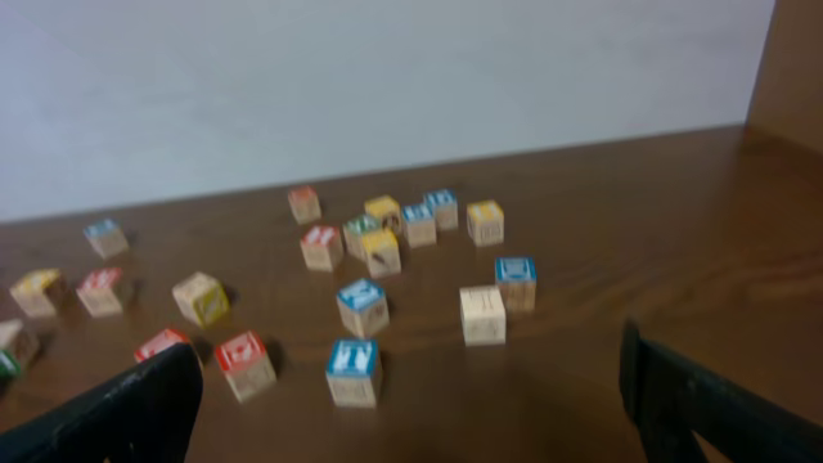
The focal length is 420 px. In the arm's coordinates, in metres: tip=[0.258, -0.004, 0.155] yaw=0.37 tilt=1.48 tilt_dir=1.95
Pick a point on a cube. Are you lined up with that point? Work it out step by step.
Cube: at (355, 371)
Spot straight below the gripper: below the picture
Error right in the picture: about -0.052 m
Error up in the picture: about 0.124 m
Picture right, in the arm's axes = (cos(yaw), sin(yaw)) = (cos(0.37), sin(0.37)) = (0.932, 0.362)
Picture up, in the arm's axes = (-sin(yaw), cos(yaw)) = (-0.362, 0.932)
Move = error right * picture right + error up * picture up = -0.052 * (0.932, 0.362) + 0.124 * (-0.362, 0.932) = (-0.093, 0.097) m
Target = tip + move = (0.258, -0.004) + (-0.093, 0.097) = (0.165, 0.093) m
Distance to move = sqrt((-0.093)^2 + 0.097^2) = 0.134 m
Lined up (within 0.02 m)? 0.134 >= 0.02, so no
